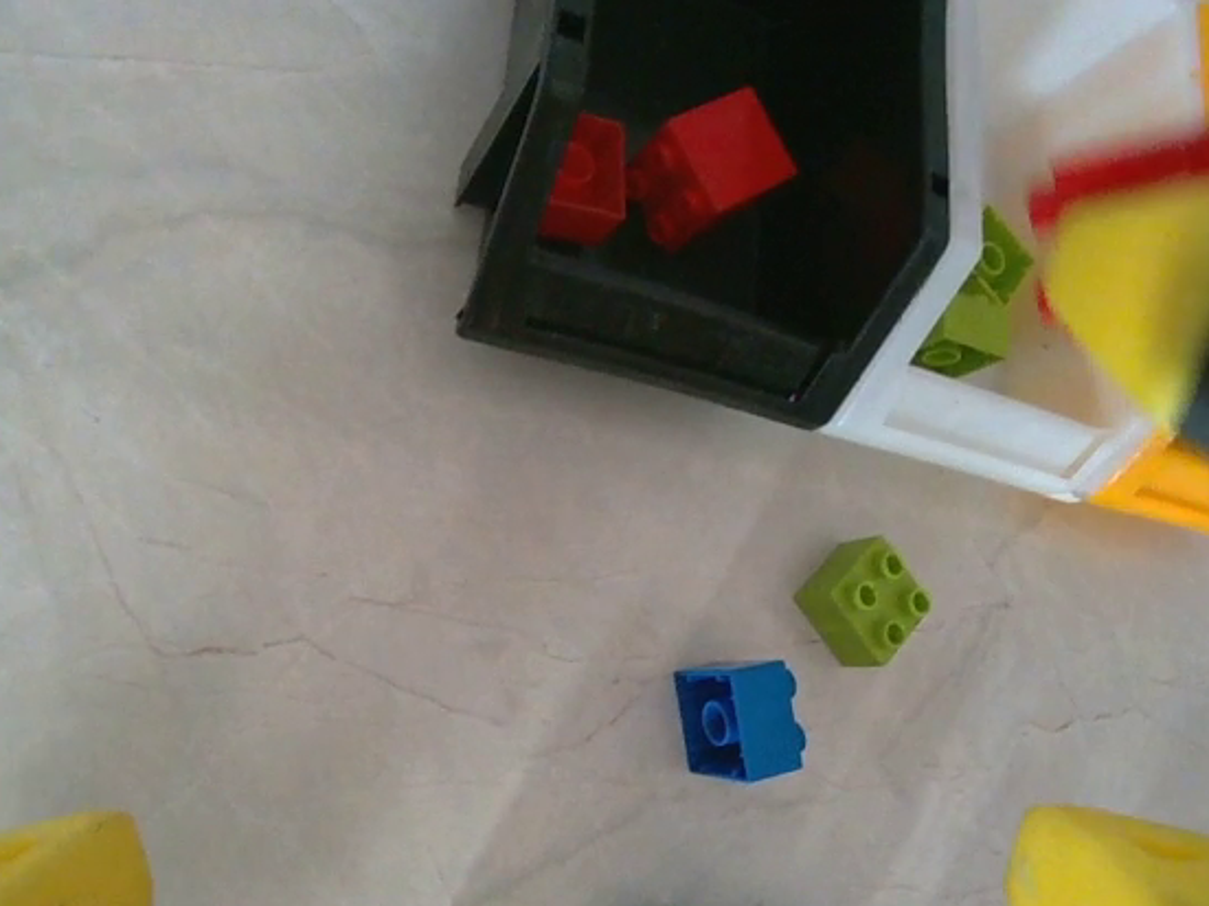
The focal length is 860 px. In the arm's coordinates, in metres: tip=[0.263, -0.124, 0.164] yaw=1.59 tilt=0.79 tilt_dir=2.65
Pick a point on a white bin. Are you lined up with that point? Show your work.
White bin: pixel (977, 428)
Where the gripper would land, going straight down: (324, 776)
Offset right in the image: about 0.197 m
Offset up in the image: about 0.105 m
Image right, in the arm's axes = (cos(yaw), sin(yaw)) = (cos(1.59), sin(1.59)) = (-0.019, 1.000)
Image up, in the arm's axes = (-sin(yaw), cos(yaw)) = (-1.000, -0.019)
Move = offset right * image right + offset up * image up = 0.197 * (-0.019, 1.000) + 0.105 * (-1.000, -0.019) = (-0.109, 0.195) m
New position = tip + move = (0.263, -0.124) + (-0.109, 0.195) = (0.154, 0.071) m
Distance to move = sqrt((-0.109)^2 + 0.195^2) = 0.223 m
Lined up (within 0.02 m)? 0.223 >= 0.02, so no
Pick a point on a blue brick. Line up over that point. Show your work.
Blue brick: pixel (738, 720)
Where the gripper would land, going straight down: (324, 776)
Offset right in the image: about 0.105 m
Offset up in the image: about 0.013 m
Image right, in the arm's axes = (cos(yaw), sin(yaw)) = (cos(1.59), sin(1.59)) = (-0.019, 1.000)
Image up, in the arm's axes = (-sin(yaw), cos(yaw)) = (-1.000, -0.019)
Move = offset right * image right + offset up * image up = 0.105 * (-0.019, 1.000) + 0.013 * (-1.000, -0.019) = (-0.015, 0.105) m
New position = tip + move = (0.263, -0.124) + (-0.015, 0.105) = (0.248, -0.019) m
Distance to move = sqrt((-0.015)^2 + 0.105^2) = 0.106 m
Lined up already (within 0.02 m)? 0.106 >= 0.02, so no
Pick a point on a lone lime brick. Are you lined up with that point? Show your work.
Lone lime brick: pixel (863, 599)
Where the gripper would land, going straight down: (324, 776)
Offset right in the image: about 0.164 m
Offset up in the image: about 0.050 m
Image right, in the arm's axes = (cos(yaw), sin(yaw)) = (cos(1.59), sin(1.59)) = (-0.019, 1.000)
Image up, in the arm's axes = (-sin(yaw), cos(yaw)) = (-1.000, -0.019)
Move = offset right * image right + offset up * image up = 0.164 * (-0.019, 1.000) + 0.050 * (-1.000, -0.019) = (-0.053, 0.163) m
New position = tip + move = (0.263, -0.124) + (-0.053, 0.163) = (0.210, 0.039) m
Distance to move = sqrt((-0.053)^2 + 0.163^2) = 0.171 m
Lined up (within 0.02 m)? 0.171 >= 0.02, so no
